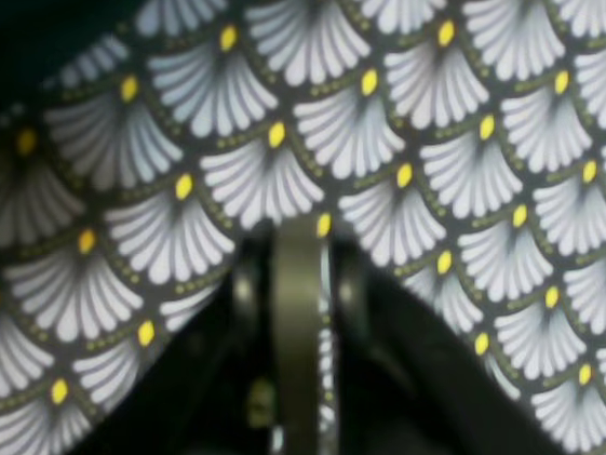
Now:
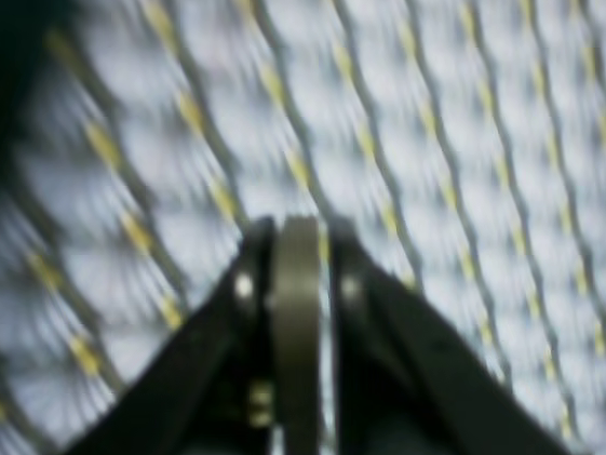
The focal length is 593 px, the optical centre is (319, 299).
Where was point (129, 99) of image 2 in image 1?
[393, 37]
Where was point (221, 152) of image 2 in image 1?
[486, 82]
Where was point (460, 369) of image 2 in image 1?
on the gripper
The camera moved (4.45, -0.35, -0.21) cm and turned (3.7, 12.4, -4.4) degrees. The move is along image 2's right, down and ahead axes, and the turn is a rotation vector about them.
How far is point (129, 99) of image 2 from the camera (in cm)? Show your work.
In image 1: (393, 37)
Lens distortion: small
With the camera's turn undone = (393, 37) rotated by (-3.7, -12.4, 4.4) degrees = (282, 85)
Parallax in x = 282 - 129 = 153 px
Pixels from centre = 282 - 319 = -37 px
Depth = (focal length * move right - pixels from centre * move ahead) / parallax = (593 * 4.45 - (-37) * (-0.21)) / 153 = (2638.85 - 7.77) / 153 = 2631.08 / 153 = 17.2 cm
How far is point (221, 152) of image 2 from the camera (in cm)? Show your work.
In image 1: (486, 82)
Lens distortion: small
With the camera's turn undone = (486, 82) rotated by (-3.7, -12.4, 4.4) degrees = (365, 140)
Parallax in x = 365 - 221 = 144 px
Pixels from centre = 365 - 319 = 46 px
Depth = (focal length * move right - pixels from centre * move ahead) / parallax = (593 * 4.45 - 46 * (-0.21)) / 144 = (2638.85 - (-9.66)) / 144 = 2648.51 / 144 = 18.4 cm
